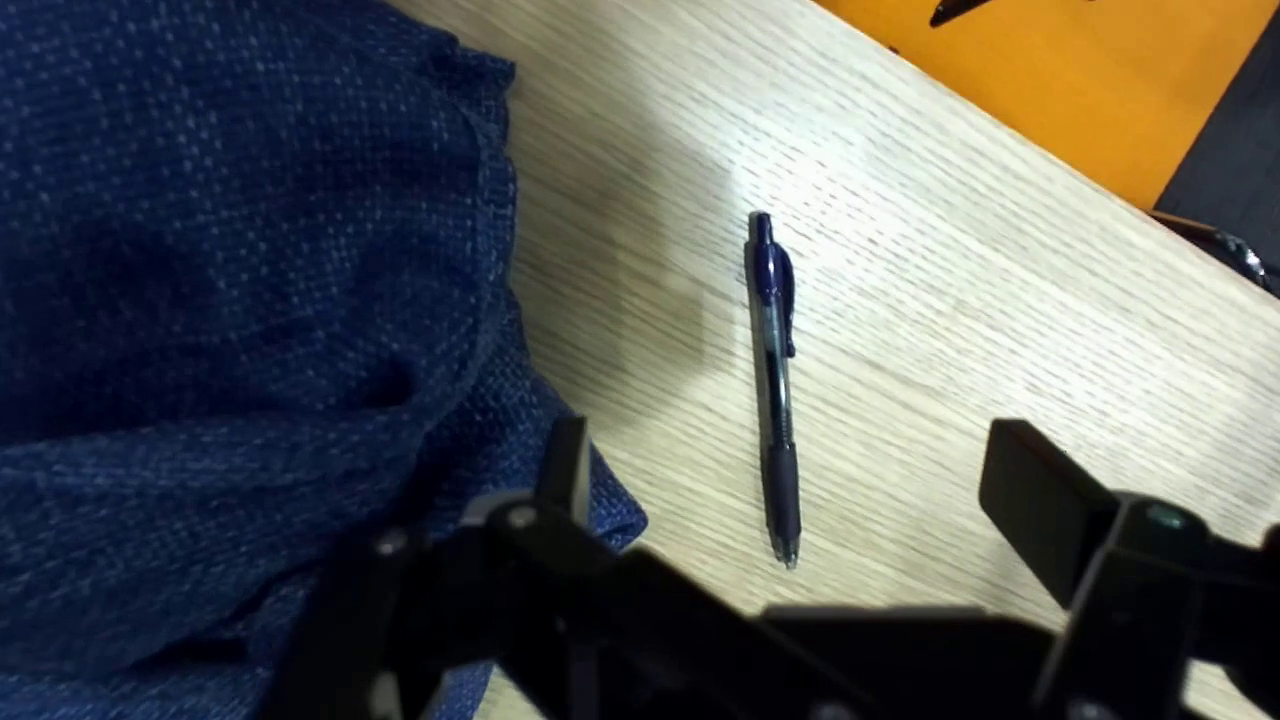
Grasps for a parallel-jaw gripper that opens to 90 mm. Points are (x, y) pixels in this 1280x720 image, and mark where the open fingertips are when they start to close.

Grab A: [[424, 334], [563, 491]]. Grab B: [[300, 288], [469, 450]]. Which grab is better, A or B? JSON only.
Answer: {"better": "B", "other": "finger_hits_object"}

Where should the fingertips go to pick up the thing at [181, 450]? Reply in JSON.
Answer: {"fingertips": [[289, 312], [394, 495]]}

